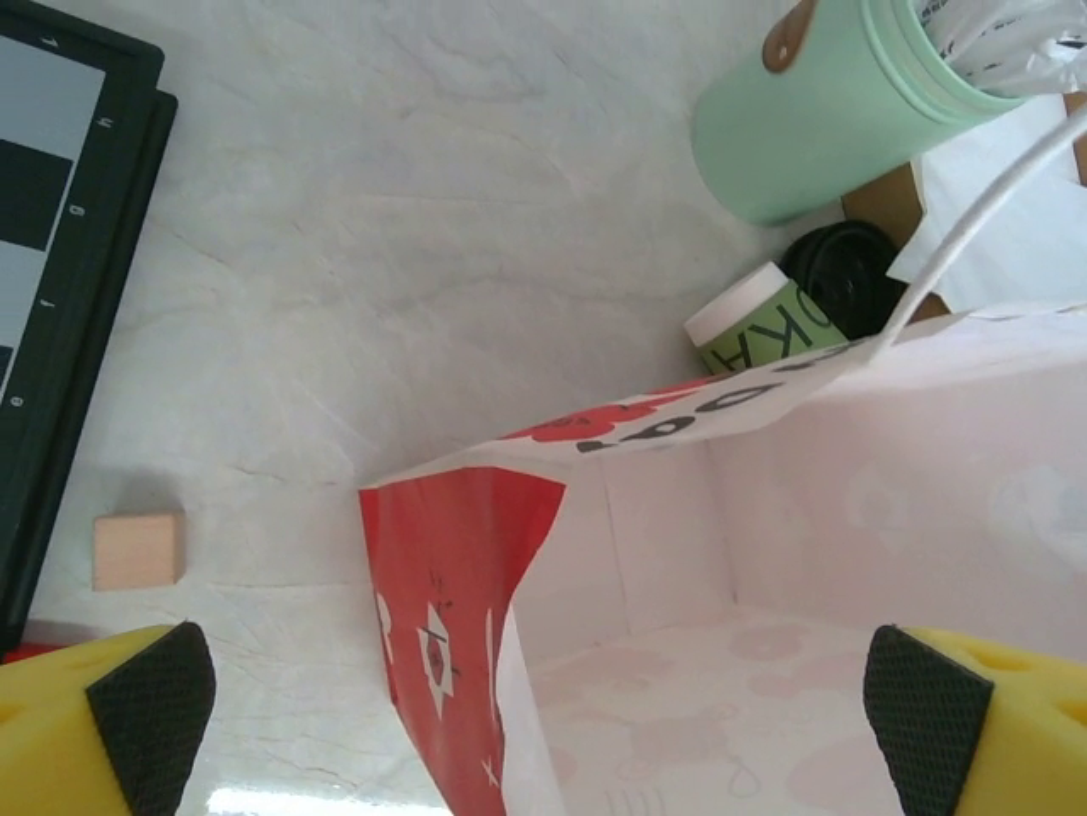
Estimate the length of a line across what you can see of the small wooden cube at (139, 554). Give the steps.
Real span ≈ 3.1 cm
Edge pixels: (136, 513), (142, 588)
Span in the image = sqrt((142 - 136)^2 + (588 - 513)^2) = 75 px
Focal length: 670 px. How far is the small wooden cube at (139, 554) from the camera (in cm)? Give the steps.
Depth = focal length * real span / span in the image = 670 * 3.1 / 75 = 27.7 cm
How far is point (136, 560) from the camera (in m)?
0.270
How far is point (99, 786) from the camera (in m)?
0.072
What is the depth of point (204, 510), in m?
0.307
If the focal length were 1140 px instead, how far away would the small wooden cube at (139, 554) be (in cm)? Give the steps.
Depth = focal length * real span / span in the image = 1140 * 3.1 / 75 = 47.1 cm
